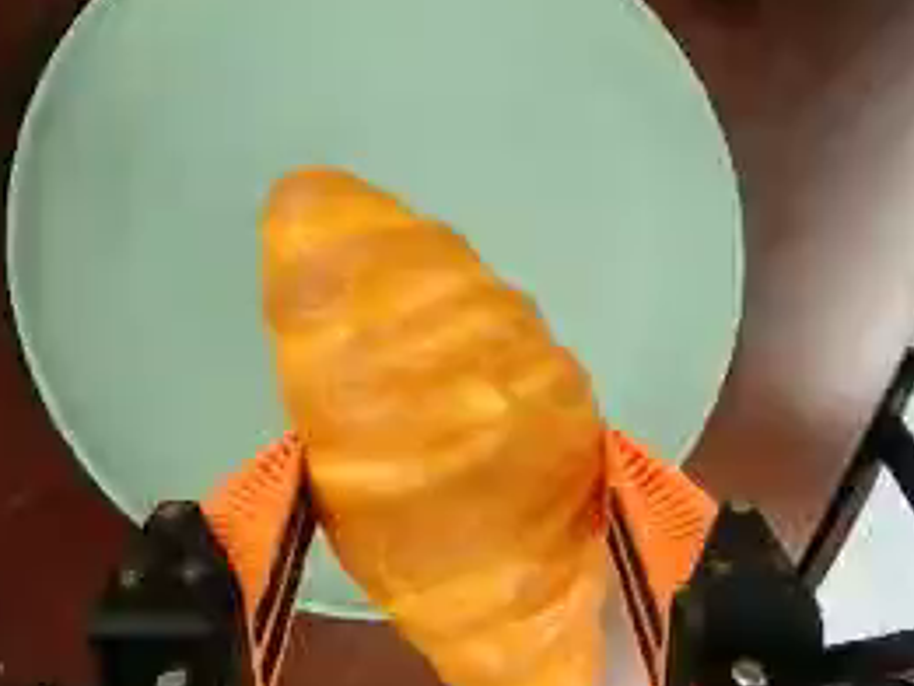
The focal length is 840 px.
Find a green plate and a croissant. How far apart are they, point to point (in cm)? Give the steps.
Green plate: at (397, 33), depth: about 29.8 cm
Croissant: at (449, 428), depth: about 16.4 cm
Difference across the image: about 12.2 cm
Depth difference = 29.8 - 16.4 = 13.4 cm
Straight-line distance = sqrt(difference across the image^2 + depth difference^2) = sqrt(12.2^2 + 13.4^2) = 18.1 cm
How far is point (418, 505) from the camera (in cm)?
16.4
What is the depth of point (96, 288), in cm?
26.4
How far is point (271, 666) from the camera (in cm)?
15.8
